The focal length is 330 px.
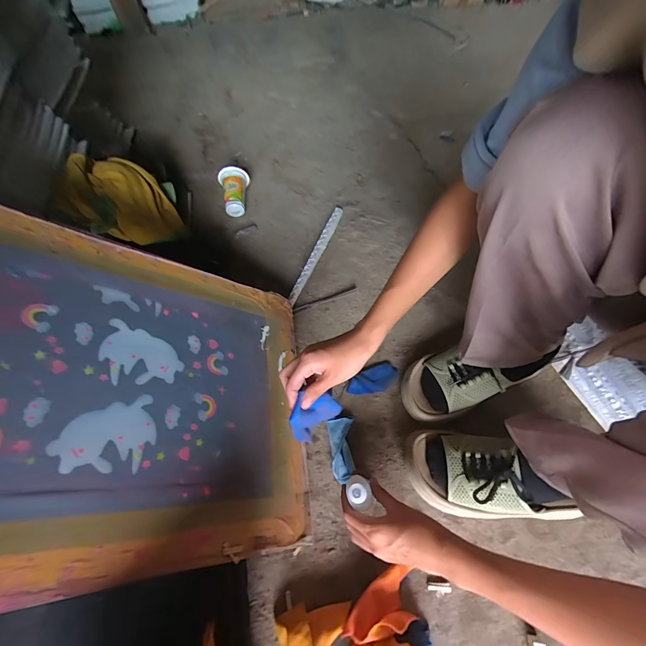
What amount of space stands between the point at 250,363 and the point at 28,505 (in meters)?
0.264

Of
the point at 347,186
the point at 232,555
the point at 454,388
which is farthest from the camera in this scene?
the point at 347,186

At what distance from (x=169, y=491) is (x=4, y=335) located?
0.721 ft

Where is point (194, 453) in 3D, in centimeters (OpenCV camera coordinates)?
(-14.6, 14.8, 36.9)

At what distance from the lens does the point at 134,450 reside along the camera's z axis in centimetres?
33.5

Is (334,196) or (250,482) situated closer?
(250,482)

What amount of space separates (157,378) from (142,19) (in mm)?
1594

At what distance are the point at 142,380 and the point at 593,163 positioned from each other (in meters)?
0.434

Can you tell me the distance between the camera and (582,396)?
19.87 inches

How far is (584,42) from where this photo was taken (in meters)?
0.166

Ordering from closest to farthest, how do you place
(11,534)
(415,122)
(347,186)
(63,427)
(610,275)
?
(610,275)
(11,534)
(63,427)
(347,186)
(415,122)

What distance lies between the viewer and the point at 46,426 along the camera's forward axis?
0.301m

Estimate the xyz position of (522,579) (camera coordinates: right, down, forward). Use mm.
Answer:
(170, 218, 278)

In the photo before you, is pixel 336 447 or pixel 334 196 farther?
pixel 334 196

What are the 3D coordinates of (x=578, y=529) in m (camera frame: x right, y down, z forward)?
(0.333, 0.269, 0.425)

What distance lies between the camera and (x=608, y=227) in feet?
0.685

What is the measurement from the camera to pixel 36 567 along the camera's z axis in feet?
0.843

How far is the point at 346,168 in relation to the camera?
2.748ft

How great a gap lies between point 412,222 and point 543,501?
1.772 ft

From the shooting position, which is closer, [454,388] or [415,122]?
[454,388]

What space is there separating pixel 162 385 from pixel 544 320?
0.426m

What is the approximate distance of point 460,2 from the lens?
1466 mm

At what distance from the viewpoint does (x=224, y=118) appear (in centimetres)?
103.0
